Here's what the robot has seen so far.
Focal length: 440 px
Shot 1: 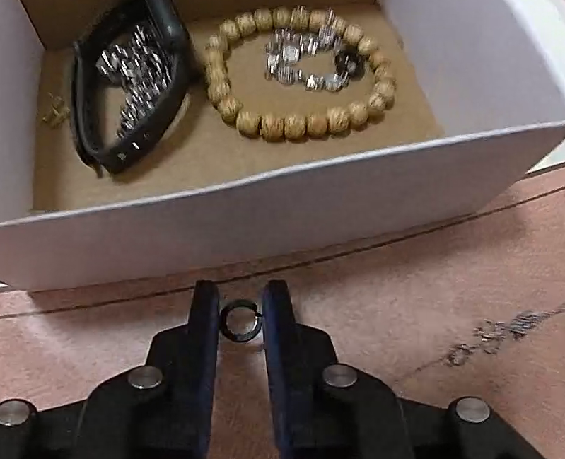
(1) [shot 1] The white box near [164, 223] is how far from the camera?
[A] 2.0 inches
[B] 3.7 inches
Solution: [B]
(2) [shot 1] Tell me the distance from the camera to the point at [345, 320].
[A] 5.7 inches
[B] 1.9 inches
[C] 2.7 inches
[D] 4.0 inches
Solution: [A]
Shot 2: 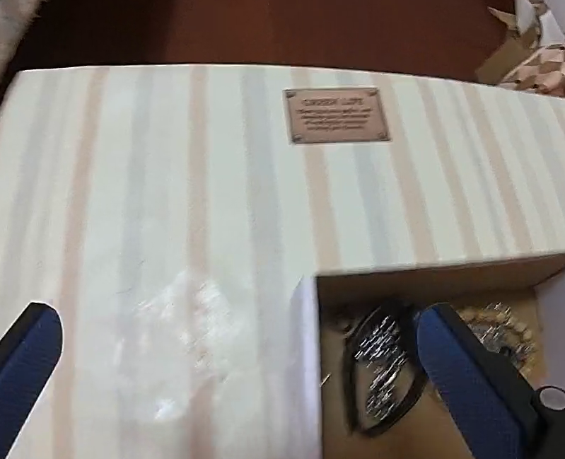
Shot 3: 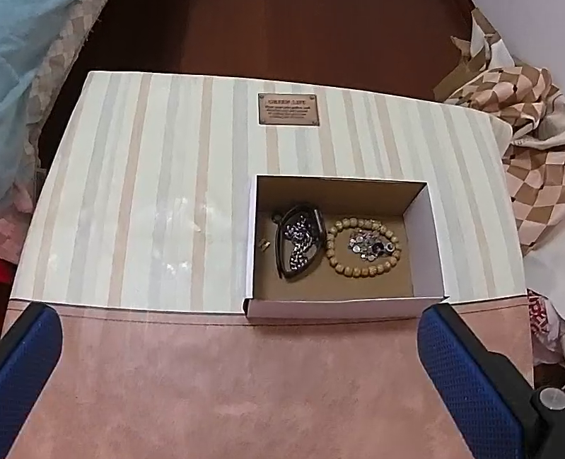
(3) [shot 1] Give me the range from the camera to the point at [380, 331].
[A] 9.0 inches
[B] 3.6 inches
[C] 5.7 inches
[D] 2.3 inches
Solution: [C]
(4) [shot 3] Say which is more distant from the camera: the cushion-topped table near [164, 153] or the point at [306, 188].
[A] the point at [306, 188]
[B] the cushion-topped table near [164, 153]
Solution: [B]
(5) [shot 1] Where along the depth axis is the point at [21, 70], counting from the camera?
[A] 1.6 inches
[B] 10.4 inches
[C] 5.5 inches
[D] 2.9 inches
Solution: [C]
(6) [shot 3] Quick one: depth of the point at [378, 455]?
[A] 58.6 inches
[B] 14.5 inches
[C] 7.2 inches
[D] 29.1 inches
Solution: [B]
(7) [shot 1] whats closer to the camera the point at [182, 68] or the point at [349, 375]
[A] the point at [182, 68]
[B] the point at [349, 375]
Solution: [B]
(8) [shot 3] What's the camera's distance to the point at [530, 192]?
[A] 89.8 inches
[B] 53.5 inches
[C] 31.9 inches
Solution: [C]
